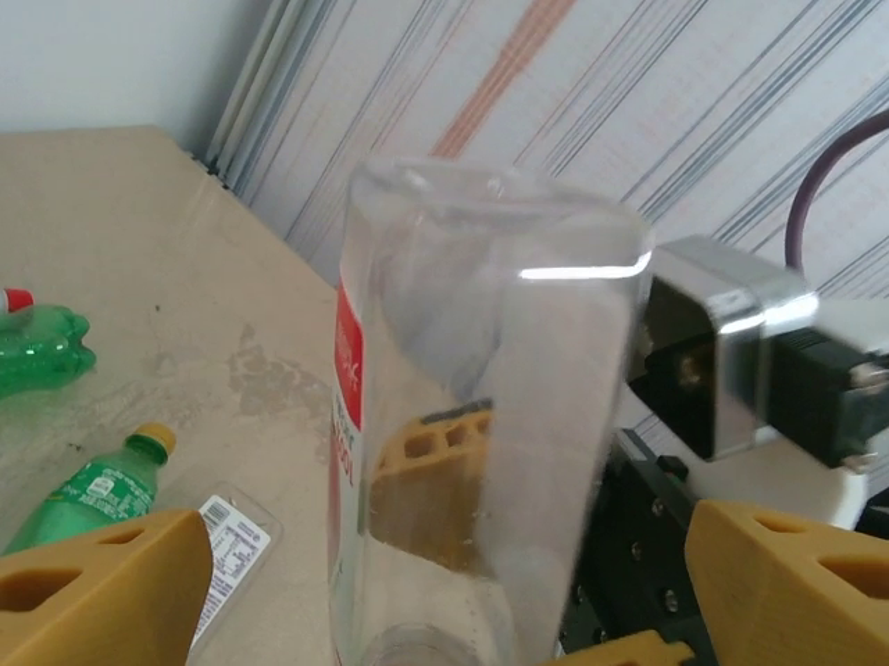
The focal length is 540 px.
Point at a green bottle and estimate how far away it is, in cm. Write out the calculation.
Location: (45, 354)
Edge pixels: (34, 306), (50, 388)
Size in the image = sqrt((50 - 34)^2 + (388 - 306)^2) = 84 px
Real size: about 5.9 cm
Depth = focal length * real size / size in the image = 540 * 5.9 / 84 = 37.9 cm
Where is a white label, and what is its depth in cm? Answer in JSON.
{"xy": [239, 540], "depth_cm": 37.1}
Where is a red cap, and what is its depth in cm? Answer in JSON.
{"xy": [20, 299], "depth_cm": 40.7}
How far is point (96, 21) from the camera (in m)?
0.55
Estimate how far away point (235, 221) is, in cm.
67.2
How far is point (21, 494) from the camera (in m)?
0.35
